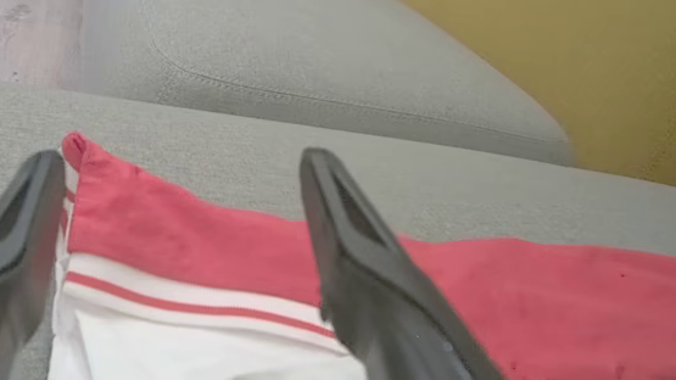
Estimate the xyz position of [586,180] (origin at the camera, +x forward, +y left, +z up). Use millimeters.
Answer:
(563, -201, 10)

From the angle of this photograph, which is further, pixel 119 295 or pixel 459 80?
pixel 459 80

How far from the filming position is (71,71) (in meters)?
1.172

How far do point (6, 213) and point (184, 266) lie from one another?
134 millimetres

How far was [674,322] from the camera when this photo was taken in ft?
1.094

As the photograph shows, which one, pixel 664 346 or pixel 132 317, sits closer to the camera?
pixel 132 317

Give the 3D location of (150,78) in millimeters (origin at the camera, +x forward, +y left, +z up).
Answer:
(570, 185, 111)

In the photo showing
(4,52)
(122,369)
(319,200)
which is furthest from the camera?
(4,52)

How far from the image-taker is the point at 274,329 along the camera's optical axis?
209 mm

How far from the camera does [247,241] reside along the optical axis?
229 millimetres

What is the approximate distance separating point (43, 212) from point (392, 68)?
64.9 centimetres

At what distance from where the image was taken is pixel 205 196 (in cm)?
29.5

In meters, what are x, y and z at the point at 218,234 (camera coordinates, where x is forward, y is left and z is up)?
(0.226, 0.045, -0.017)

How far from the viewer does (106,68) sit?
65.9cm

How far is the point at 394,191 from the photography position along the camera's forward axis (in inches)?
15.16

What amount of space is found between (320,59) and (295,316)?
18.91 inches

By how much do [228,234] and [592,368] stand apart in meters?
0.144

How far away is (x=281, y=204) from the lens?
31.6cm

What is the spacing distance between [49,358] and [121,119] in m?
0.197

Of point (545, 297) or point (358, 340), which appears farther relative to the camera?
point (545, 297)

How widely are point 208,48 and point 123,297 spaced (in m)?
0.446

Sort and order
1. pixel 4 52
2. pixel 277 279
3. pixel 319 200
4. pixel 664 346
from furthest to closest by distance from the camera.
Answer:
pixel 4 52
pixel 664 346
pixel 277 279
pixel 319 200

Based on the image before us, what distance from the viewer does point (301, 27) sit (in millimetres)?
699
